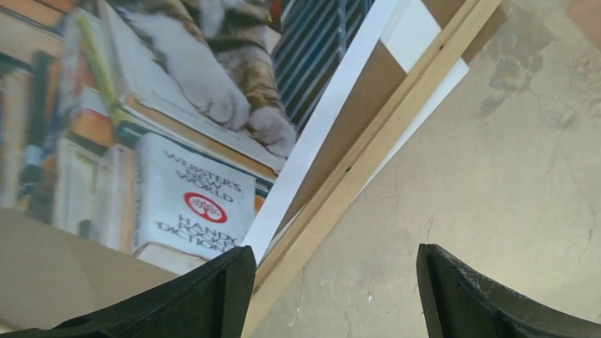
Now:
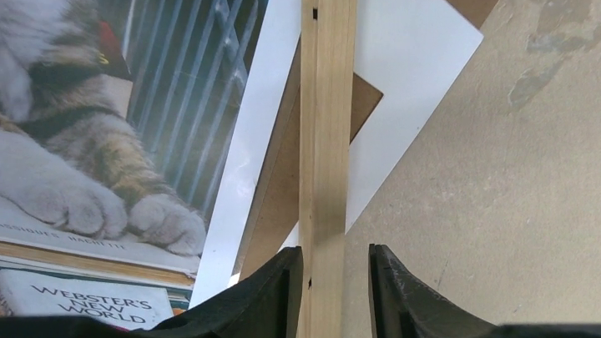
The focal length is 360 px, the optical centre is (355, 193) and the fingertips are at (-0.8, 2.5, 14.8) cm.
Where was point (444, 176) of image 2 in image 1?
[441, 147]
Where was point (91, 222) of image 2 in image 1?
[224, 114]
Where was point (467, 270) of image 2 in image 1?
[449, 218]
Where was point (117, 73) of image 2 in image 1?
[274, 27]
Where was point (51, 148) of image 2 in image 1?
[219, 59]
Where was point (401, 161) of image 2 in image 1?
[419, 129]
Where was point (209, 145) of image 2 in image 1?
[313, 86]
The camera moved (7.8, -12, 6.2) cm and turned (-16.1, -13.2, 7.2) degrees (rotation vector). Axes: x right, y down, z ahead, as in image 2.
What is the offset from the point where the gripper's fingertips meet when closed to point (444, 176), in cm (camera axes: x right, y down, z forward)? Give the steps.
Same point in image 1: (441, 147)
Lens distortion: small
Corrected for the turn = (441, 147) rotated by (16.1, 13.2, -7.2) degrees = (533, 9)
Parallax in y = 9 - 176 = -167 px
Pixels from centre = 9 - 193 = -184 px
Depth = (focal length × move down - pixels from centre × move ahead) / parallax = (360 × (-12) - (-184) × 6.2) / (-167) = (-4320 - (-1140.8)) / (-167) = -3179.2 / (-167) = 19.0 cm
Right of the camera = (x - centre x) × depth / focal length = (444 - 355) × 19.0 / 360 = 4.7 cm
Down from the camera = (y - centre y) × depth / focal length = (176 - 193) × 19.0 / 360 = -0.9 cm
From the fingertips = (right, down, depth) - fingertips = (4.7, -0.9, 19.0) - (-0.8, 2.5, 14.8) = (5.5, -3.4, 4.2) cm
Between the fingers? no
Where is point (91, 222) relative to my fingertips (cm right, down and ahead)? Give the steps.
Same point in image 1: (224, 114)
Lens distortion: small
Corrected for the turn = (224, 114) rotated by (16.1, 13.2, -7.2) degrees = (289, 20)
Parallax in y = 20 - 222 = -202 px
Pixels from centre = 20 - 193 = -173 px
Depth = (focal length × move down - pixels from centre × move ahead) / parallax = (360 × (-12) - (-173) × 6.2) / (-202) = (-4320 - (-1072.6)) / (-202) = -3247.4 / (-202) = 16.1 cm
Right of the camera ≈ -12.0 cm
Down from the camera ≈ 1.3 cm
From the fingertips = (right, down, depth) - fingertips = (-12.0, 1.3, 16.1) - (-0.8, 2.5, 14.8) = (-11.2, -1.2, 1.3) cm
Between the fingers? no
